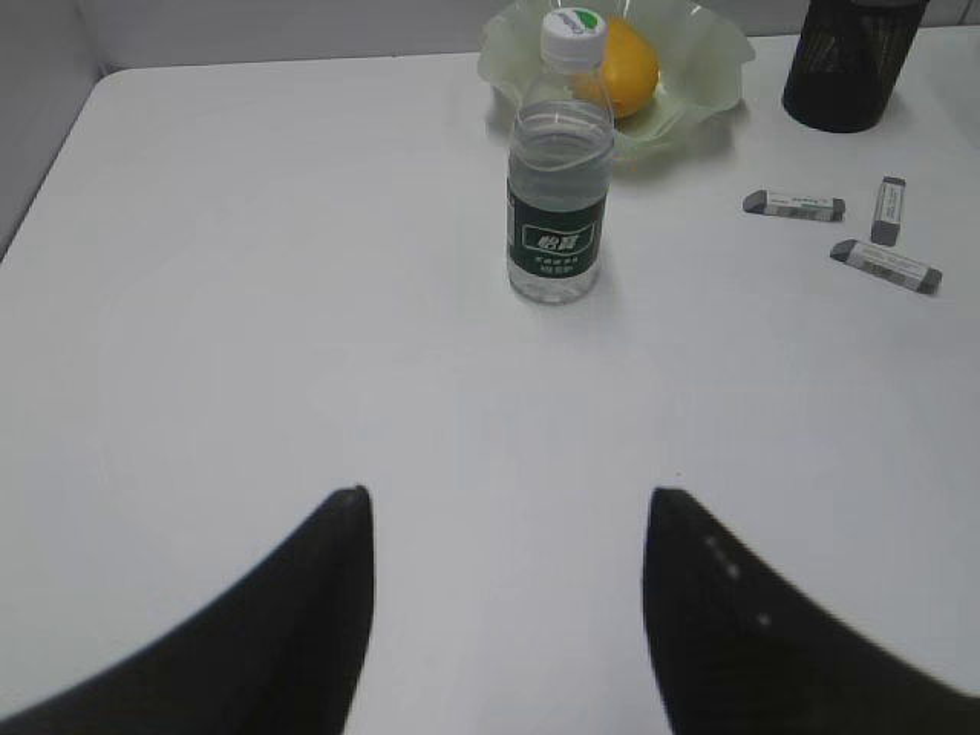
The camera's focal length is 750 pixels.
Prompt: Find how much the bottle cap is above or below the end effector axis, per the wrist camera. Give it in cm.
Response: 8.3 cm up

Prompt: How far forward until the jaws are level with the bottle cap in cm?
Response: 29.3 cm

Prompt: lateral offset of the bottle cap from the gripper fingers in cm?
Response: 3.5 cm right

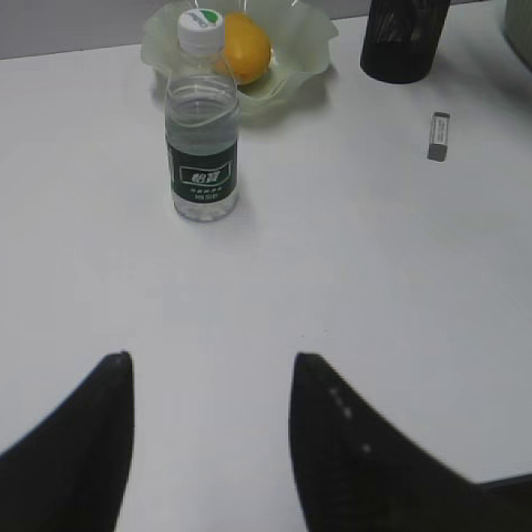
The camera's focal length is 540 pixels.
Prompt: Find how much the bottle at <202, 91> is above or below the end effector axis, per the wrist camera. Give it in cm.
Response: 3.8 cm up

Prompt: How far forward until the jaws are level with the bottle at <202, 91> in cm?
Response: 31.1 cm

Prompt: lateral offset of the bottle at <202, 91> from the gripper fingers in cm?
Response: 0.2 cm left

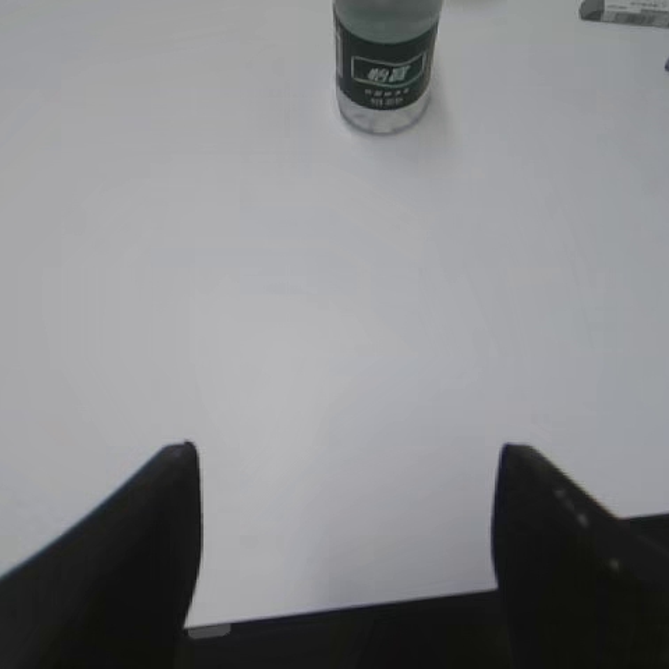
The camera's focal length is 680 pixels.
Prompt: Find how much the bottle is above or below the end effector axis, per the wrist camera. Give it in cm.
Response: 8.0 cm up

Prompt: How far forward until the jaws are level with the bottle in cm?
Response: 29.2 cm

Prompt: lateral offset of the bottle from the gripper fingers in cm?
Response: 2.4 cm right

